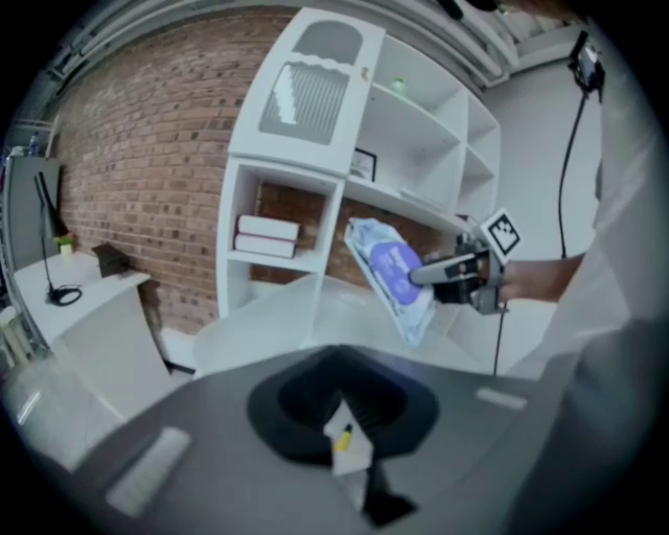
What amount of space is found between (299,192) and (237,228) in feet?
1.06

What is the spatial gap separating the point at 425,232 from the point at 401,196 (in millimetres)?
498

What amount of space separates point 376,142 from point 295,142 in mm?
445

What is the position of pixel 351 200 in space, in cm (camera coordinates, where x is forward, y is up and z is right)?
(67.5, 30.5, 7.0)

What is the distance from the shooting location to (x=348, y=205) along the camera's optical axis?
0.68m

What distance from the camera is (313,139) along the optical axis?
309mm

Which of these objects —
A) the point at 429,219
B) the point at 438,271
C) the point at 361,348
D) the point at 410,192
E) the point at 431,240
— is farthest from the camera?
the point at 431,240

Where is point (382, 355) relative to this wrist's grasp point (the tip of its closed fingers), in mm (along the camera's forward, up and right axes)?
(-23, -1, 20)

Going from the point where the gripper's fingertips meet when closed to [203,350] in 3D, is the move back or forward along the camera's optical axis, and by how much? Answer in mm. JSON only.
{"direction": "forward", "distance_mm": 25}

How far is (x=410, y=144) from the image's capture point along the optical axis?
0.55 m

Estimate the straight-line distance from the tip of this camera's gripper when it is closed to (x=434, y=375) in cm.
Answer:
6.6

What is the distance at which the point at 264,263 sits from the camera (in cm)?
40.8

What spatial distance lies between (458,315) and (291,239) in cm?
96.5

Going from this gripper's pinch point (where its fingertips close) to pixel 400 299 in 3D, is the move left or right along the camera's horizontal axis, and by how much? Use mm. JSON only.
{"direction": "right", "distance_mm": 93}

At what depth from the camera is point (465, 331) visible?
2.239ft

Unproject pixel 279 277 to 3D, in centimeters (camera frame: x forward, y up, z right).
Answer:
(71.0, -4.6, -26.4)

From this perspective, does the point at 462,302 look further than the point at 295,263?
No

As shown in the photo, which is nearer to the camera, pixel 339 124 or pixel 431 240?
pixel 339 124

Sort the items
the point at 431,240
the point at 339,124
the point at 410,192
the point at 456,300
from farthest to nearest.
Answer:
the point at 431,240, the point at 410,192, the point at 339,124, the point at 456,300

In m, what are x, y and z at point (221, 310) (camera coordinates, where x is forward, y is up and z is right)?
(0.405, -0.131, -0.347)

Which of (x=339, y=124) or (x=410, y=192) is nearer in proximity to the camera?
(x=339, y=124)

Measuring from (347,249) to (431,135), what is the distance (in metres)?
0.60

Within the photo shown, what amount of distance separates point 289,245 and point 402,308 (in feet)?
1.09

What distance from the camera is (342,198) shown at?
2.179ft

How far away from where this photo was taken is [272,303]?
286 millimetres

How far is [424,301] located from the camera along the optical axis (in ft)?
0.76

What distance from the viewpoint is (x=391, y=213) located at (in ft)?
2.41
